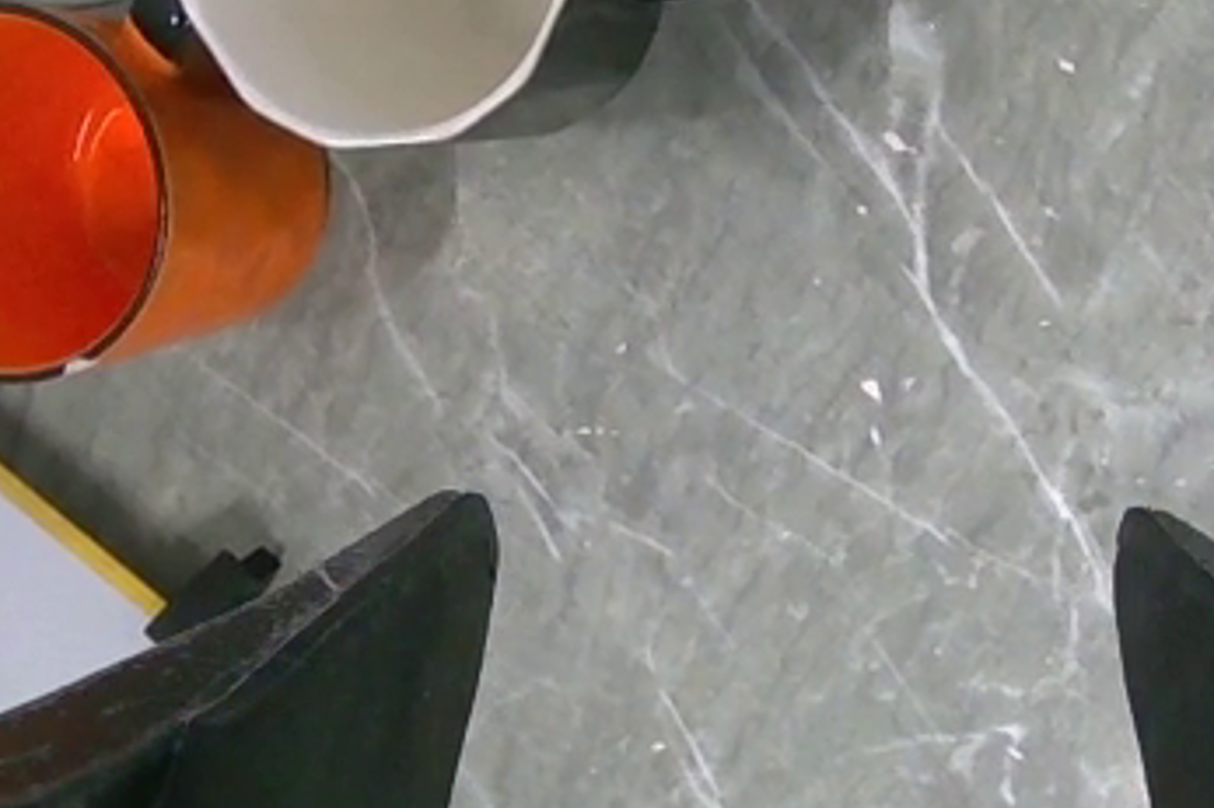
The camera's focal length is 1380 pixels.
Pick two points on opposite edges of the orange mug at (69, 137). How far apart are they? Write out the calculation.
True span ~ 8.2 cm
Edge pixels: (41, 12), (118, 357)
Span in the image = sqrt((118 - 41)**2 + (357 - 12)**2) = 353 px
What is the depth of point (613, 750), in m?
0.408
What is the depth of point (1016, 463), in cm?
37.6
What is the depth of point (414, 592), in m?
0.128
